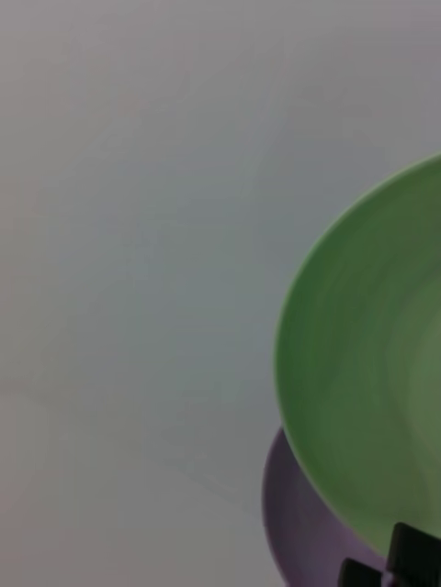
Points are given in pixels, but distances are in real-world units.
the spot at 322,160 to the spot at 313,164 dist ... 0.009 m.
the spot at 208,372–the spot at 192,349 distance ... 0.030 m.
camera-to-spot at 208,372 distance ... 0.607 m.
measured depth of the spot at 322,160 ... 0.556 m.
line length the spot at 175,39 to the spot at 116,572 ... 0.596 m.
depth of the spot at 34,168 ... 0.650 m.
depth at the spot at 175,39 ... 0.587 m.
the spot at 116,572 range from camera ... 0.648 m.
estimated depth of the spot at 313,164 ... 0.559 m.
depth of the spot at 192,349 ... 0.611 m.
